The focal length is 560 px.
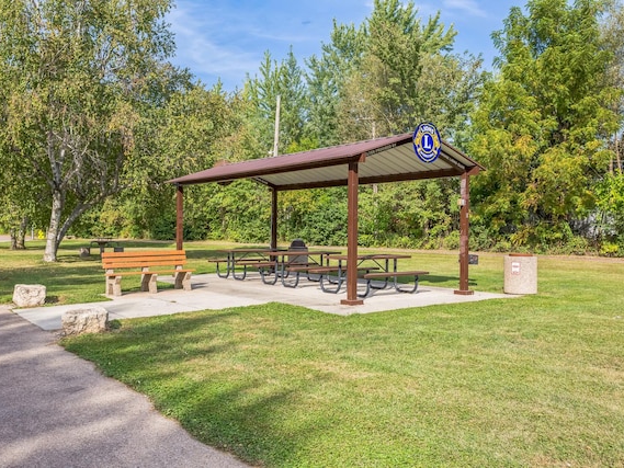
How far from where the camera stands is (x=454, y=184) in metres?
29.3

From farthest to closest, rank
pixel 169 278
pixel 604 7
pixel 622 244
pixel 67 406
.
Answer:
pixel 604 7 > pixel 622 244 > pixel 169 278 > pixel 67 406

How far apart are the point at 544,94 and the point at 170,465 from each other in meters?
25.9

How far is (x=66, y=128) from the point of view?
18.5m

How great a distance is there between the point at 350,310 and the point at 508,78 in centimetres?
2138

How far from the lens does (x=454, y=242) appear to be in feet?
91.6

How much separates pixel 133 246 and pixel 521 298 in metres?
26.2

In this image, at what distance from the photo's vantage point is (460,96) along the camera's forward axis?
32.1 metres

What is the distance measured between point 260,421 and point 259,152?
38.7 metres

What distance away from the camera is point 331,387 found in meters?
4.65

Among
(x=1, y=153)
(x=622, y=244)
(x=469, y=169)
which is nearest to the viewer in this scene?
(x=469, y=169)

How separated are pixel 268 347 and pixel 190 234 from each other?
35951 mm

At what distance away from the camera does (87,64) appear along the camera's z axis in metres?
18.3

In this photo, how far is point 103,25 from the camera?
18995mm

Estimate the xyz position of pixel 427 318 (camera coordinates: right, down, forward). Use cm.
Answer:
(167, 122, 814)

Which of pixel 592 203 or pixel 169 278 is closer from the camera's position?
pixel 169 278

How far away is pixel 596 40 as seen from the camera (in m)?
25.6

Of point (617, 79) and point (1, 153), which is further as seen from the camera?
point (617, 79)

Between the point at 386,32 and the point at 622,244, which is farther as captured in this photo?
the point at 386,32

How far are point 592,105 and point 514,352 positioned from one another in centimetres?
2199

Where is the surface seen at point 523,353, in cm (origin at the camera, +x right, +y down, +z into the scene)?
(224, 127, 596)

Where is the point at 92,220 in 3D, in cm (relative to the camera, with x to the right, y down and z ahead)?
(-1664, -100, 4254)

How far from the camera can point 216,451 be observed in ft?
11.2
